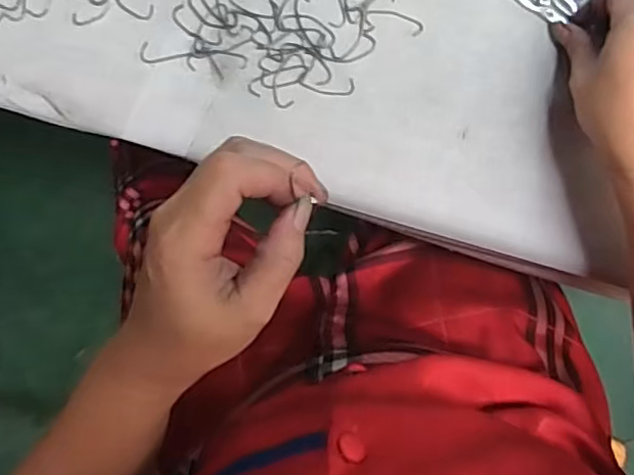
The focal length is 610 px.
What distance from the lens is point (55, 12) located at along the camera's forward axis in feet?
1.332

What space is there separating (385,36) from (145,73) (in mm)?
162

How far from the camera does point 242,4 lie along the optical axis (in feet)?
1.292

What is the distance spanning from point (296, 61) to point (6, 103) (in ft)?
0.639

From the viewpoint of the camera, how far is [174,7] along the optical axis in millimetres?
399

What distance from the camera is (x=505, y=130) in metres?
0.387

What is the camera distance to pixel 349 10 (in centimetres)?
38.9

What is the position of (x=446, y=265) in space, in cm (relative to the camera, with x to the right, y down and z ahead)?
(10.9, 1.9, 50.4)

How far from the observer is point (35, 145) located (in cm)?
140.7

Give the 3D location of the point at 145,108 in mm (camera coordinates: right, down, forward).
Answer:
(-112, -88, 406)

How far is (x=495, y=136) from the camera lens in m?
0.387

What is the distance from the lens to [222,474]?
301mm

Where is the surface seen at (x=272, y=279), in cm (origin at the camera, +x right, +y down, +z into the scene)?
(-1.8, 1.6, 28.2)

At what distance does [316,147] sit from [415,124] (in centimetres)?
6.7

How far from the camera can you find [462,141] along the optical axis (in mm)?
390

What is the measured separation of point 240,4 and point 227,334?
22.8 centimetres
